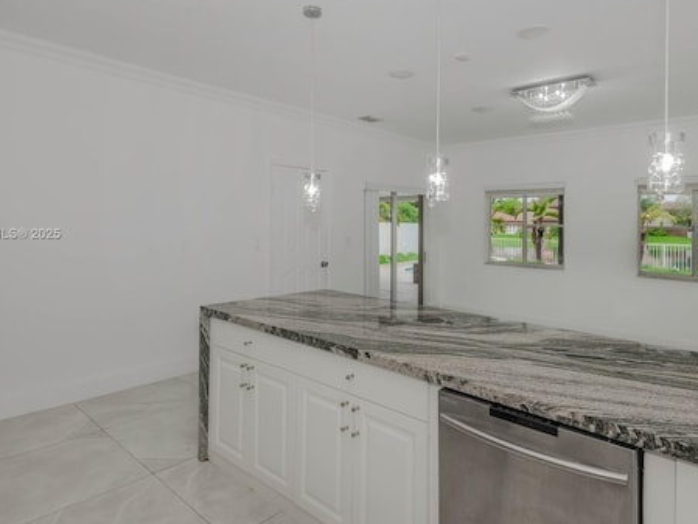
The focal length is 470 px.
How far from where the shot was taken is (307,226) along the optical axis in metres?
5.36

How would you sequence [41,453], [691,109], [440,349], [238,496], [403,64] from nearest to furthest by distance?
1. [440,349]
2. [238,496]
3. [41,453]
4. [403,64]
5. [691,109]

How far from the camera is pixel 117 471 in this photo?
2.72m

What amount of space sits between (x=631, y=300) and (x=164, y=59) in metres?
5.77

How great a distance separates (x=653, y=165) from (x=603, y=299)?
4.66 m

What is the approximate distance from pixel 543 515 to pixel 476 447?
0.25m

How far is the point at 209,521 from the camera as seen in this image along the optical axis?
230cm

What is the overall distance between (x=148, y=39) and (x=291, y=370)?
2.58m

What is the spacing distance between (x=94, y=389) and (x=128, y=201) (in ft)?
4.99

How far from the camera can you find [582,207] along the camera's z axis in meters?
6.05

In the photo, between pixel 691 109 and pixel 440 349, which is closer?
pixel 440 349

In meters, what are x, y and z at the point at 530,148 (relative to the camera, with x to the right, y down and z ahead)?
(2.56, -1.60, 6.41)

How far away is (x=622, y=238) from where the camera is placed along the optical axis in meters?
5.75

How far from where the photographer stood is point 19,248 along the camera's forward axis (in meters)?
3.39

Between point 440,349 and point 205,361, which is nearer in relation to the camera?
point 440,349

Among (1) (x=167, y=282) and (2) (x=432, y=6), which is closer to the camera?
(2) (x=432, y=6)

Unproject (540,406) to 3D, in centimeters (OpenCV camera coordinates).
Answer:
(55, 41, 135)

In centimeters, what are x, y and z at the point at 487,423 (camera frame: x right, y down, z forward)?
(44, 51, 151)

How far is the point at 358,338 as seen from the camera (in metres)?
2.06

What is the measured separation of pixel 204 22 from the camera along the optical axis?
294 centimetres

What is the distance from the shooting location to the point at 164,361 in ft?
13.8

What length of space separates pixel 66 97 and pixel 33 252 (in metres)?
1.19

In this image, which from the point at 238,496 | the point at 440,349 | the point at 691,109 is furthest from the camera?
the point at 691,109
